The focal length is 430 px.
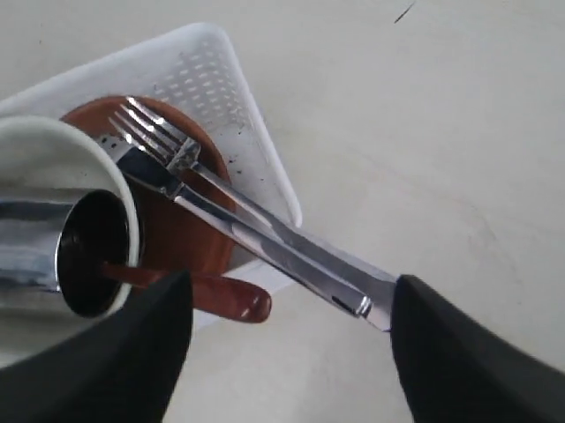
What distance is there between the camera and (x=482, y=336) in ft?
0.281

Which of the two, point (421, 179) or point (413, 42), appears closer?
point (421, 179)

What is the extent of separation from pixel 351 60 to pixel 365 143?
0.073m

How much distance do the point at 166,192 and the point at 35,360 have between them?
0.158 m

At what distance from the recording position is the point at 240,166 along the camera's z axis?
0.311 meters

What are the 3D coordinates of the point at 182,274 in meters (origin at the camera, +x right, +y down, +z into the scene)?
(-0.025, 0.020, 0.110)

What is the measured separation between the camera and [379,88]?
31.6 centimetres

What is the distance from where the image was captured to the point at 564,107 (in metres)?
0.283

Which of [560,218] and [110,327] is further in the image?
[560,218]

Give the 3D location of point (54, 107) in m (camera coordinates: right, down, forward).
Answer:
(-0.137, -0.053, 0.265)

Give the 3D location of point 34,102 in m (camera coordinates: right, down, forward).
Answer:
(-0.146, -0.054, 0.259)

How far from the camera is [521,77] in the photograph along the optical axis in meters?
0.297

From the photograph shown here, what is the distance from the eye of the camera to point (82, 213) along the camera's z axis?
0.720ft

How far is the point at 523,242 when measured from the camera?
0.255 metres

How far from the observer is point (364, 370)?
0.245m

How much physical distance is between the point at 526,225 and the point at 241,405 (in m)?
0.197

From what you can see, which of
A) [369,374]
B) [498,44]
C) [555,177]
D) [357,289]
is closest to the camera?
[357,289]

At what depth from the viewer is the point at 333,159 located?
11.83 inches

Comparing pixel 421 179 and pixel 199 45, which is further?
pixel 421 179

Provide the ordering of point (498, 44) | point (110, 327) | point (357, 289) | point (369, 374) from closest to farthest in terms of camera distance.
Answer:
point (110, 327) → point (357, 289) → point (369, 374) → point (498, 44)

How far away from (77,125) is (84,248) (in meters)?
0.092

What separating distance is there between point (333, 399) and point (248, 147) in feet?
0.568

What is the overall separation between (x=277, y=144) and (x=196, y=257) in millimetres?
103
